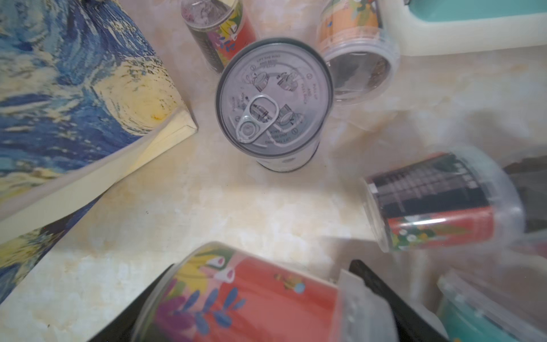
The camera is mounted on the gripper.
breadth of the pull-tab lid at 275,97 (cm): 7.4
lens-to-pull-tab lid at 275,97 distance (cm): 12.2
